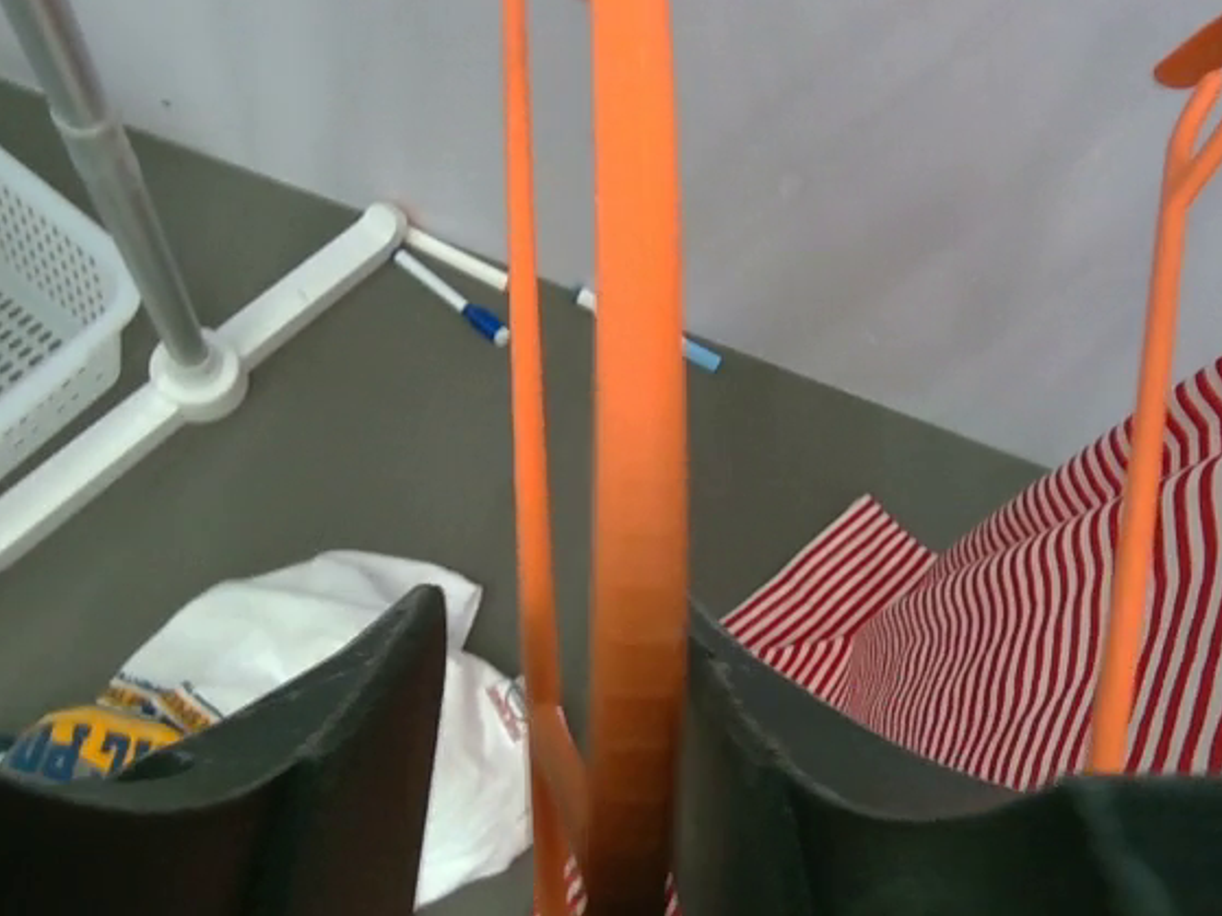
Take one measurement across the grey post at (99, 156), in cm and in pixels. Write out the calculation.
Physical span ≈ 2.4 cm
Edge pixels: (75, 167), (127, 144)
Span in the image = √((127 − 75)² + (167 − 144)²) = 57 px
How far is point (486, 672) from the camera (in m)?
0.486
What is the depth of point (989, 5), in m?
0.383
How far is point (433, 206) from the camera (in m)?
0.628
